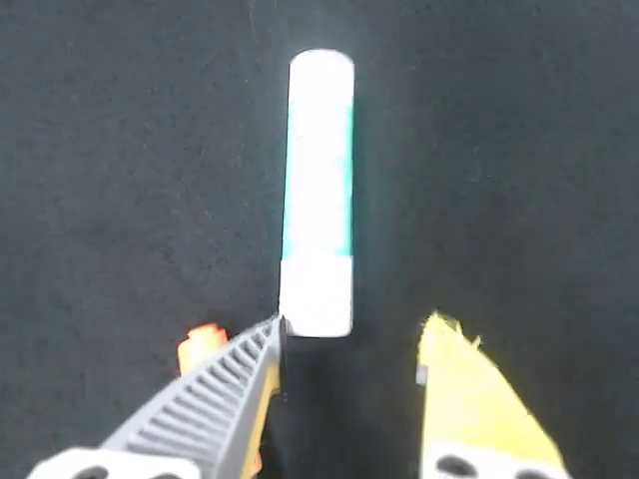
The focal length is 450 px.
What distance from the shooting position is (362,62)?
0.148 meters

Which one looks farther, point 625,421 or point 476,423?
point 625,421

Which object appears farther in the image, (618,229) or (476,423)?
(618,229)

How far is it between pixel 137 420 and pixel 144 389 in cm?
4.8

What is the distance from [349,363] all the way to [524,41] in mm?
123

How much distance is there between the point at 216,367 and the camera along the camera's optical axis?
10.1 centimetres

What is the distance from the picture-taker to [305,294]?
12.5 centimetres

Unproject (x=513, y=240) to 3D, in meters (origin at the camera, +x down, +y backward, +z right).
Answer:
(0.002, -0.148, 0.067)

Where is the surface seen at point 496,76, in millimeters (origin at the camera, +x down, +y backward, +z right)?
(-54, -153, 63)

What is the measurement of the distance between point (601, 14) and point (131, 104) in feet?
0.539

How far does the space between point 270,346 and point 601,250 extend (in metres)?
0.116

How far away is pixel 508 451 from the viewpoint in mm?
77

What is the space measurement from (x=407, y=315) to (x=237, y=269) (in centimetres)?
5.5

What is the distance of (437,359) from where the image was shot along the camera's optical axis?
10.6cm

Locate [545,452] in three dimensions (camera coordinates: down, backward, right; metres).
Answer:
(0.037, -0.077, 0.040)

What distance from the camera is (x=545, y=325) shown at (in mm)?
146

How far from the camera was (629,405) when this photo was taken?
146 millimetres

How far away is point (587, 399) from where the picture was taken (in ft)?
0.476

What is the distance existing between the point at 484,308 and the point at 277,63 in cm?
10.2

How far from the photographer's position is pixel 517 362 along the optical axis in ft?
0.472

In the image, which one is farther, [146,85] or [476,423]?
[146,85]
